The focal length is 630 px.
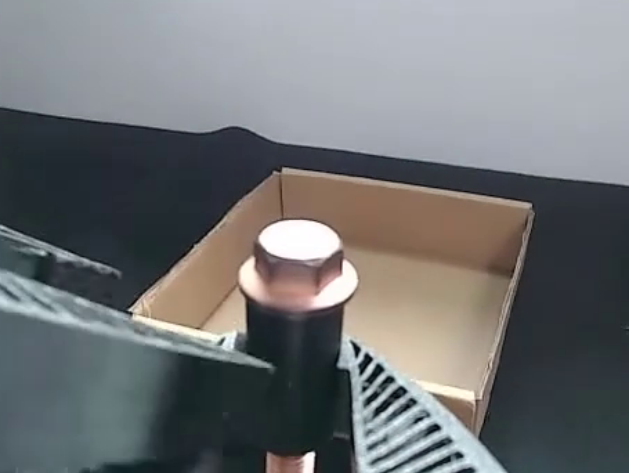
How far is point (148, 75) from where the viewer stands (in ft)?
1.82

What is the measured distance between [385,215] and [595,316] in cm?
12.9

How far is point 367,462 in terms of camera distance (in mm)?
93

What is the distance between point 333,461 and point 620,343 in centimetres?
15.6

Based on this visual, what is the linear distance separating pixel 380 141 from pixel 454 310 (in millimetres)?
192

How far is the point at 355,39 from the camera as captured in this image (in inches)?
18.26

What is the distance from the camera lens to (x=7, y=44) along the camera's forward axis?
23.68 inches

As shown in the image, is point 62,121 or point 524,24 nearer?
point 524,24

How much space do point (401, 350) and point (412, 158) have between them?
8.31 inches

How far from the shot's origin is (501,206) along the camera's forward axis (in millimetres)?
346

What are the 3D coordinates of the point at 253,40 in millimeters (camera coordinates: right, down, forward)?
(-48, -153, 497)

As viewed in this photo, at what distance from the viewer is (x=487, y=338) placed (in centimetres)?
32.7

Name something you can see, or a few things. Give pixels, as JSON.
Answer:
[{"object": "box", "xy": [498, 300]}]

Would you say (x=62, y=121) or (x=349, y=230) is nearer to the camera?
(x=349, y=230)

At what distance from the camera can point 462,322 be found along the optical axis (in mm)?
338

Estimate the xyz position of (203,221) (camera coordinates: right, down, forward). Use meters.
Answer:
(-0.079, -0.010, 0.449)

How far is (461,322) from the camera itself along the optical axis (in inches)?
13.30

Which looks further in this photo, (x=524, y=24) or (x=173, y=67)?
(x=173, y=67)
